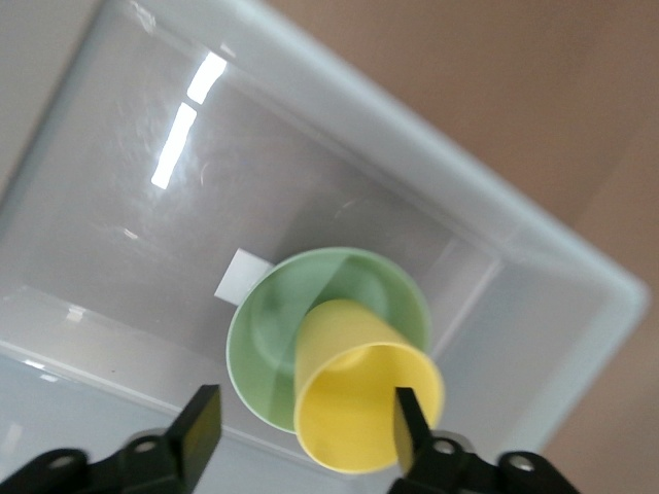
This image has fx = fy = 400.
Need depth of the plain yellow plastic cup seen at 333,407 from the camera.
A: 24.4 cm
B: 12.5 cm
=> A: 24.4 cm
What planar nudge makes the fingers point straight at the plain yellow plastic cup seen at 333,407?
A: 1.0 cm right / 4.0 cm up
B: 1.0 cm right / 4.0 cm down
=> B: 1.0 cm right / 4.0 cm down
